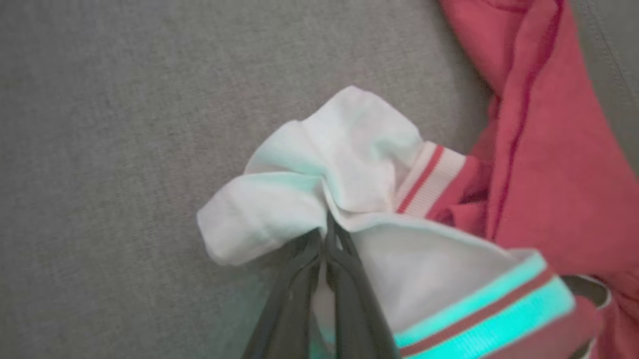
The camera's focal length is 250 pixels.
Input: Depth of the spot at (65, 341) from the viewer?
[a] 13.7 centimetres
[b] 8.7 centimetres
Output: b
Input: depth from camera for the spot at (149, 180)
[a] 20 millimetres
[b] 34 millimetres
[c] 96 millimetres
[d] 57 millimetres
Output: c
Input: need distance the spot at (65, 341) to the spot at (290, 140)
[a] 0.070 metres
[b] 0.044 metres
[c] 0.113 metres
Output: c
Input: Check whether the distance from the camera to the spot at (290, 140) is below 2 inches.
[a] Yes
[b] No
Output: b
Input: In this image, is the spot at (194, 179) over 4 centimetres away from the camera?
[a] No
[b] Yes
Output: b
